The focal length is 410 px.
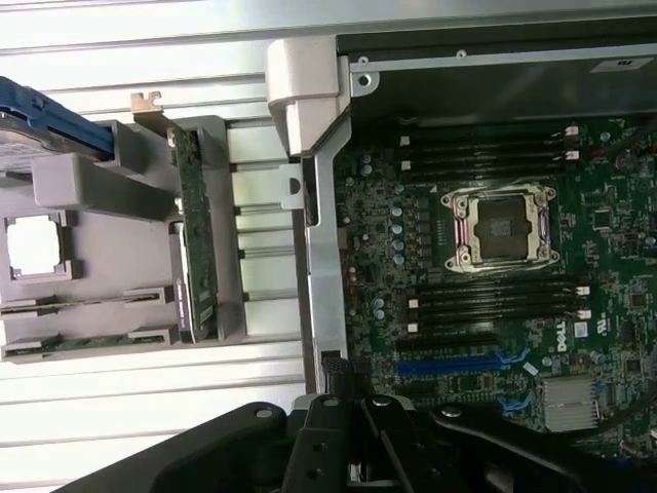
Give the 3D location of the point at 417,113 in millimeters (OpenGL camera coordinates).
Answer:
(71, 110, -320)

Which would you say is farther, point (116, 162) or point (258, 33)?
point (258, 33)

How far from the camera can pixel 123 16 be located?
36.9cm

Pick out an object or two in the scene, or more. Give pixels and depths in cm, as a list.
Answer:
- CPU socket (503, 226): 35.2 cm

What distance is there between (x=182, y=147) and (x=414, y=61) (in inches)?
6.94

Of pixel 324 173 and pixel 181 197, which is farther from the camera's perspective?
pixel 181 197

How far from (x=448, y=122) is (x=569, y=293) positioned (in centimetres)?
18.3

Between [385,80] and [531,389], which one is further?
[531,389]

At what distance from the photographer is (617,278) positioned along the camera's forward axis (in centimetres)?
35.7

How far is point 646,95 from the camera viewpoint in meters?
0.308

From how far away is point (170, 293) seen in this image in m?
0.353

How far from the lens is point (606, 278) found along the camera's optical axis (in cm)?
35.7

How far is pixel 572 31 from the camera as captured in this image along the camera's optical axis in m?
0.203

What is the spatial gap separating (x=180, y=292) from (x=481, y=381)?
0.267 meters

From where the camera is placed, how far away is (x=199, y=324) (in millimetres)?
302

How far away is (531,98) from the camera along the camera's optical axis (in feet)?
0.979

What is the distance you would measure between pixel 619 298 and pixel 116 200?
420 millimetres

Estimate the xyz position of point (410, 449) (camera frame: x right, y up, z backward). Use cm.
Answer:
(1.7, -4.1, -8.4)
